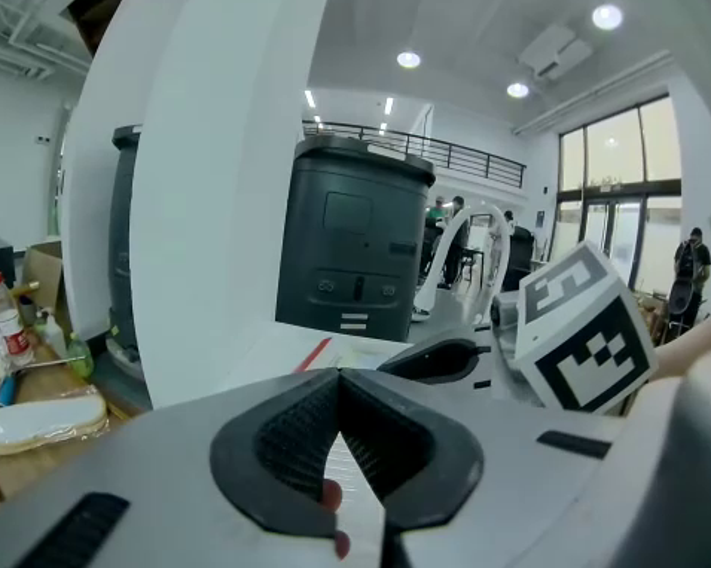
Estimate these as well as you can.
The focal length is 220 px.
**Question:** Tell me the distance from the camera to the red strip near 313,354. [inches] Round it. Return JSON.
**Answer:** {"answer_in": 17}

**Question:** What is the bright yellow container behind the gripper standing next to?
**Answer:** The container is dark grey or black, not yellow, and it appears next to a white pillar.

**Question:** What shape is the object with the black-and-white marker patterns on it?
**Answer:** It is shaped like a cube or box.

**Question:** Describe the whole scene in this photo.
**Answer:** A black two-fingered gripper is in the foreground of a wide-angle view of a bright, high-ceilinged indoor space. Behind it are a large dark container, a white pillar and a white block with black-and-white markers, with bottles on a wooden surface at the left. People, a railed upper level and tall windows are visible in the background.

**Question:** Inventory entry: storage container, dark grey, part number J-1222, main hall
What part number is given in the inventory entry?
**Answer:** The part number is J-1222.

